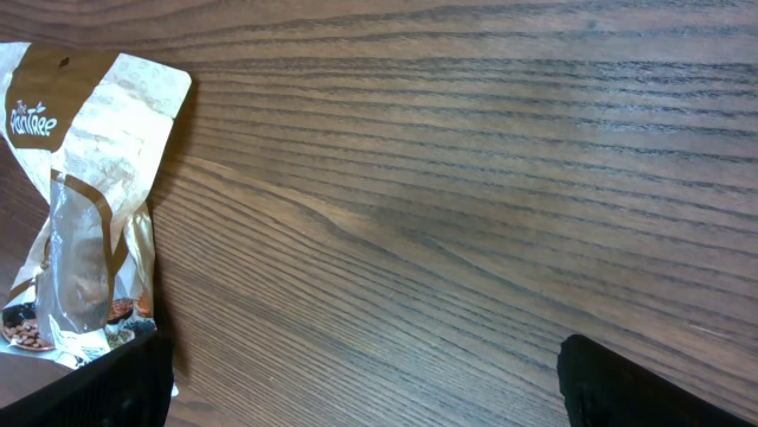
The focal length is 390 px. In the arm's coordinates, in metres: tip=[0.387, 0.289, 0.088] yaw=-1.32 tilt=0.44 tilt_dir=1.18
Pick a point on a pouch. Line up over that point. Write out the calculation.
Pouch: pixel (82, 214)
Spot straight below the gripper: (447, 254)
Offset right in the picture ≈ -0.195 m
Offset up in the picture ≈ 0.012 m
Picture right, in the arm's axes = (cos(yaw), sin(yaw)) = (cos(-1.32), sin(-1.32)) = (0.248, -0.969)
Picture up, in the arm's axes = (-sin(yaw), cos(yaw)) = (0.969, 0.248)
Move = offset right · picture right + offset up · picture up = -0.195 · (0.248, -0.969) + 0.012 · (0.969, 0.248) = (-0.037, 0.192) m
New position = tip + move = (0.387, 0.289) + (-0.037, 0.192) = (0.350, 0.481) m
Length of the move = √((-0.037)² + 0.192²) = 0.196 m
Already lined up (within 0.02 m)? 0.196 ≥ 0.02, so no
